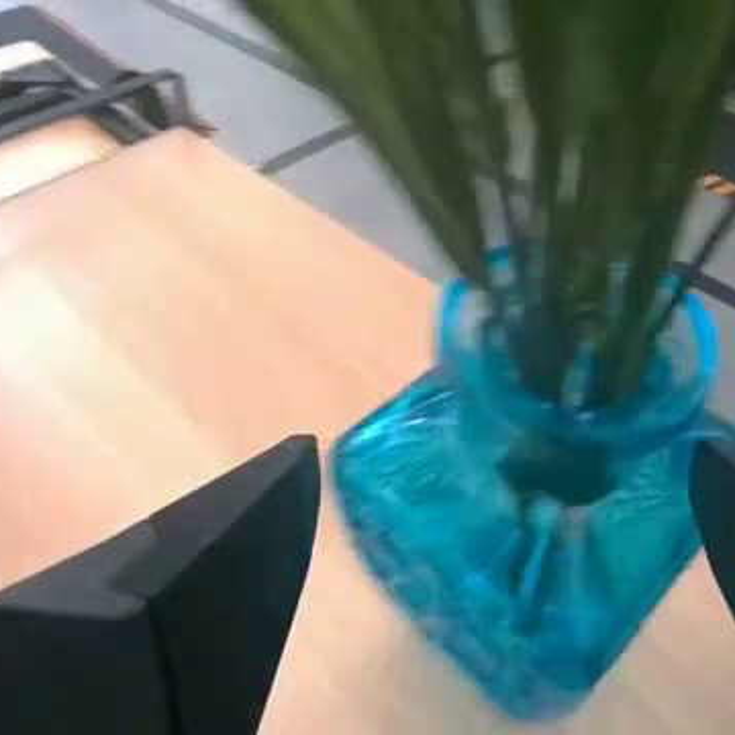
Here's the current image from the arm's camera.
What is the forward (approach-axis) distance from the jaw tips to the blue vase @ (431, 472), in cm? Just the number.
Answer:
1.9
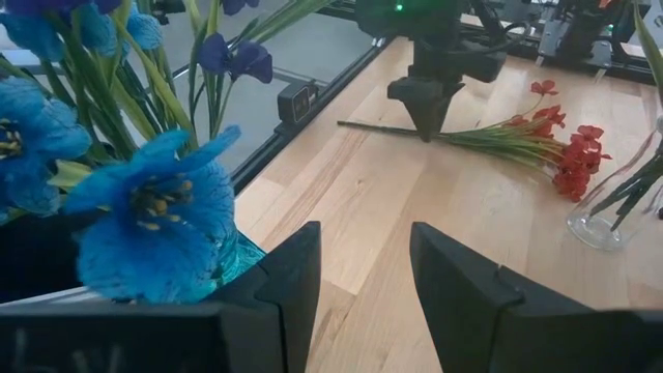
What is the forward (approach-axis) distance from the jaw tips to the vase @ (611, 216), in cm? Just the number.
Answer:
23.5
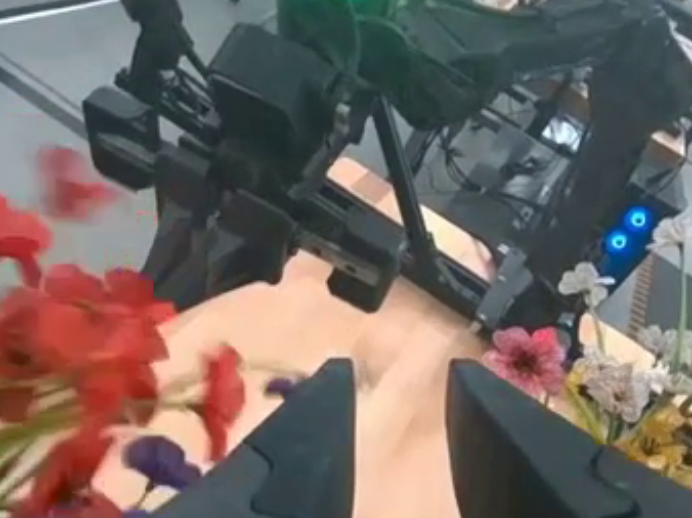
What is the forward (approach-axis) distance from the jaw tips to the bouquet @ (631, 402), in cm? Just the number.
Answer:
20.6
